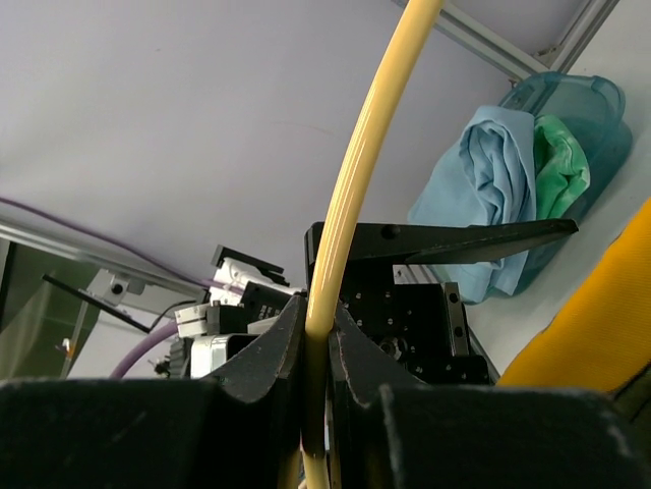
What's the range from the camera to the point at x=298, y=18? No need to be exact. Tell me briefly.
Somewhere near 66 cm.

Distance from camera: which is greater, the point at x=198, y=171 or the point at x=447, y=198? Answer in a sentence.
The point at x=198, y=171, it's more distant.

The point at x=431, y=230 — depth? No need to be exact. Tell me briefly.
About 20 cm.

Tell me the distance from the viewpoint to the point at x=159, y=154. No need to be exact. Answer in a sentence.
Its depth is about 75 cm.

In this picture, how far from the camera is the point at x=546, y=120? No need to be exact. Tell me briefly.
Around 50 cm.

Camera-to-point at x=387, y=144 range? No need to be exact. Answer in a sentence.
It's roughly 79 cm from the lens.

What distance is there between the point at x=431, y=230 and the point at x=447, y=198? No need to be exact. Answer in a sentence.
They're about 49 cm apart.

